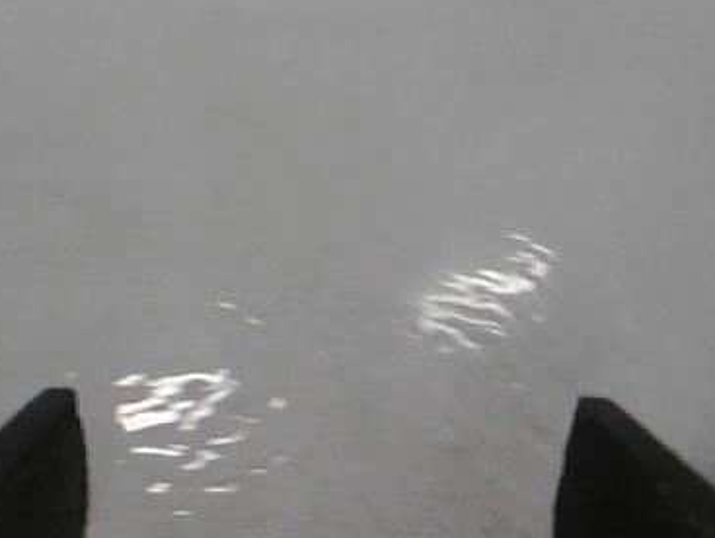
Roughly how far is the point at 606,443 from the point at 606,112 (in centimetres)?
20.0

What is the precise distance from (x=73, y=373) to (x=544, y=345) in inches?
4.87

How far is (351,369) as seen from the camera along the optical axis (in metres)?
0.24

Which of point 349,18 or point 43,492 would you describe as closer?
point 43,492

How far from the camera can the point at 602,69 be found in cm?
28.8

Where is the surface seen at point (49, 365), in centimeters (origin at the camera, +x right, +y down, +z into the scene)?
(-6.8, 2.1, 21.5)

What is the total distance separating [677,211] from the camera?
0.29m

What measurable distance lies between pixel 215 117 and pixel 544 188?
97 mm

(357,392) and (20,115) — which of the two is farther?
(357,392)

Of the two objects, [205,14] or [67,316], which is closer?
[67,316]

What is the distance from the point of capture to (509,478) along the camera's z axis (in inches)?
10.01

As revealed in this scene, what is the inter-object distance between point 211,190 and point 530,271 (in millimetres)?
91

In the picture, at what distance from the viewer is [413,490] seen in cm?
24.3

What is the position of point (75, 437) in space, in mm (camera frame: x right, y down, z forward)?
(-30, 18, 105)

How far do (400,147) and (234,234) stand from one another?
0.177 feet

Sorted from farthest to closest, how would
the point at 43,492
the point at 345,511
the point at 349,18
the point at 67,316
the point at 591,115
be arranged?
the point at 591,115
the point at 349,18
the point at 345,511
the point at 67,316
the point at 43,492

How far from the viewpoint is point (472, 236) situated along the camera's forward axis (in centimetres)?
26.2

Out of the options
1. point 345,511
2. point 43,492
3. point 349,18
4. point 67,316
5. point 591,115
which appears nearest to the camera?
point 43,492

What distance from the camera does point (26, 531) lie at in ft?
0.30

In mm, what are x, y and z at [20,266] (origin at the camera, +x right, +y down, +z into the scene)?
(-75, -1, 214)

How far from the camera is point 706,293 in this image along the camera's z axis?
0.29m

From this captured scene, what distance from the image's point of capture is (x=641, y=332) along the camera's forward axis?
280 millimetres

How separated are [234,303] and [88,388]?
0.04 metres
